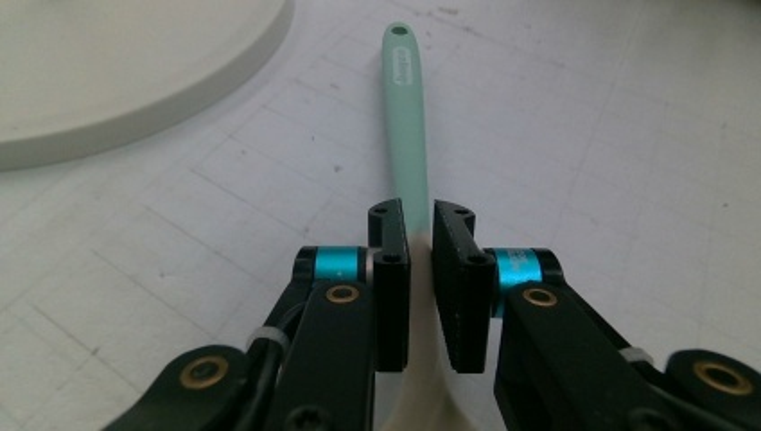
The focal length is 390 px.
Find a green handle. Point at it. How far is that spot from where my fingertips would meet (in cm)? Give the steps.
Where the fingertips would meet: at (413, 241), depth ≈ 11.4 cm
Green handle: at (402, 78), depth ≈ 15.1 cm
Forward = object depth - fingertip depth = 15.1 - 11.4 = 3.7 cm
Right of the fingertips ≈ -0.1 cm
Down from the fingertips ≈ -6.1 cm
Total distance = √(forward² + right² + down²) = √(3.7² + (-0.1)² + (-6.1)²) = 7.1 cm
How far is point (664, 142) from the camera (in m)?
0.159
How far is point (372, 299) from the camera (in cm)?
6.7
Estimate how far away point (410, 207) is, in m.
0.113
